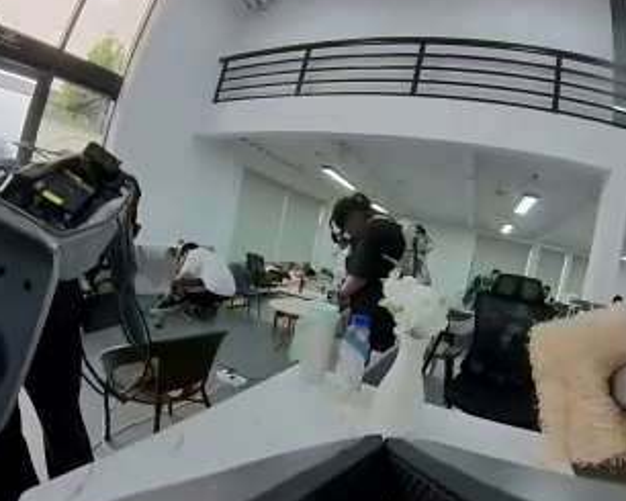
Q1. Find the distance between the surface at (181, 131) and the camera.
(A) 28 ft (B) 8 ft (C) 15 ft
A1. (C) 15 ft

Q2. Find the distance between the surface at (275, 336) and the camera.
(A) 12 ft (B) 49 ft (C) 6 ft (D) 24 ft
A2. (A) 12 ft

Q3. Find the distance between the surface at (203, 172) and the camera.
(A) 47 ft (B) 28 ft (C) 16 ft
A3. (C) 16 ft

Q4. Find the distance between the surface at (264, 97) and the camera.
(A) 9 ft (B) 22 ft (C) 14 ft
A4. (C) 14 ft

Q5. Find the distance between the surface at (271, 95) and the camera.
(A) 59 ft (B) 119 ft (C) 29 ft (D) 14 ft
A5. (D) 14 ft

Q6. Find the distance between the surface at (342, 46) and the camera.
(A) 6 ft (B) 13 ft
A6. (B) 13 ft

